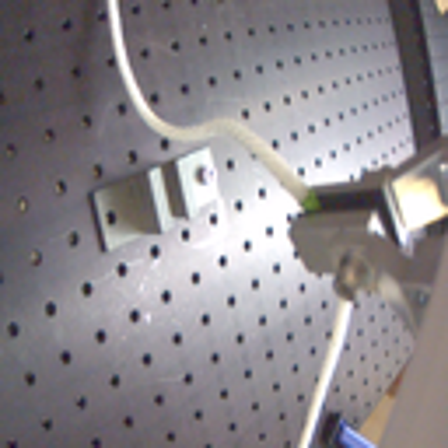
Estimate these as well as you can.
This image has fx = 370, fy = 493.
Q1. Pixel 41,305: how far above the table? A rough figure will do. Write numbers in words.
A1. zero millimetres

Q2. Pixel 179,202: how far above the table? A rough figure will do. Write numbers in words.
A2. twenty millimetres

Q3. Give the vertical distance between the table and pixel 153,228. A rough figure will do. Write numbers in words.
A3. eighteen millimetres

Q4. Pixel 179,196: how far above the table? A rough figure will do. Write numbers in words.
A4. twenty-one millimetres

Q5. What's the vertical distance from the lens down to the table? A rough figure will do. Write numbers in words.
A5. two hundred twenty-four millimetres

